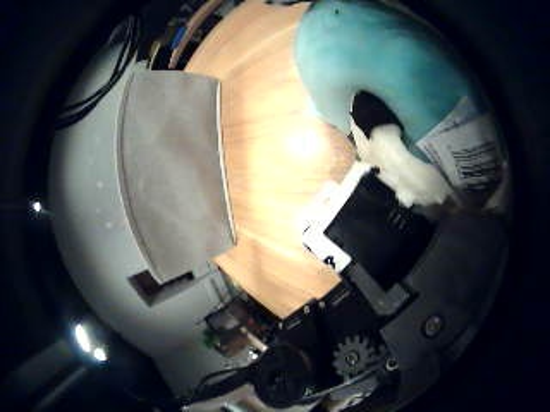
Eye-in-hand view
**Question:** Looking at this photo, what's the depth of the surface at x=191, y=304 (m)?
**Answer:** Roughly 2.549 m.

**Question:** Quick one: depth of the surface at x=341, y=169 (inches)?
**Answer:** Roughly 3.7 in.

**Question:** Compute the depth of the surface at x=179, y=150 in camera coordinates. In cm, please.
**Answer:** Roughly 14.7 cm.

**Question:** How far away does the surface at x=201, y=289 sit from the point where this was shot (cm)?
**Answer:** Roughly 281.1 cm.

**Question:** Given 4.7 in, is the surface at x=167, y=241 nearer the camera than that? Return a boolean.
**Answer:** False

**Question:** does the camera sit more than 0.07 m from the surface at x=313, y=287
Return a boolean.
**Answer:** True

